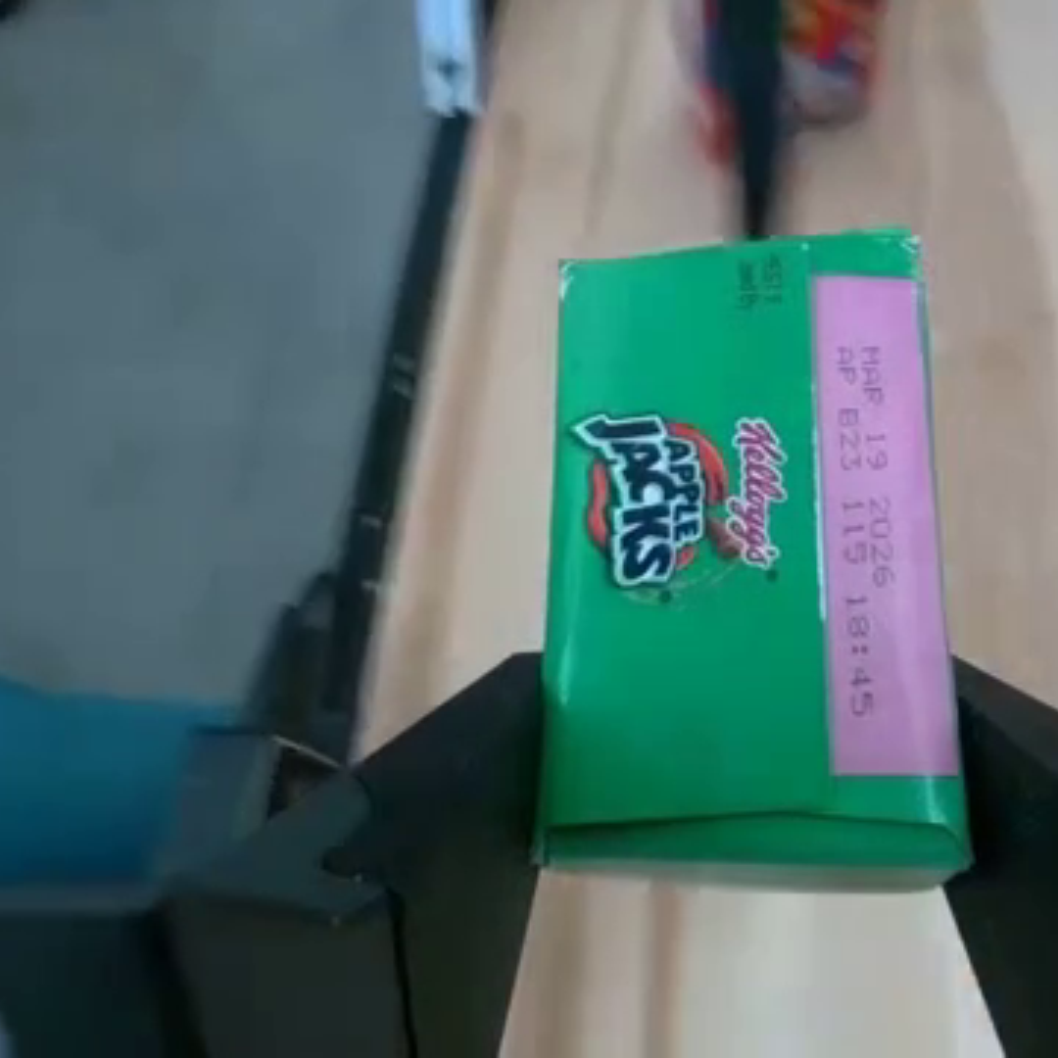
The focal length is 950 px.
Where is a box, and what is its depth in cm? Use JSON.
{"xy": [750, 692], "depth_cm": 9.3}
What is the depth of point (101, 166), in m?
1.73
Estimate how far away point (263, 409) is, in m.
1.44
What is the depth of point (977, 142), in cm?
39.4
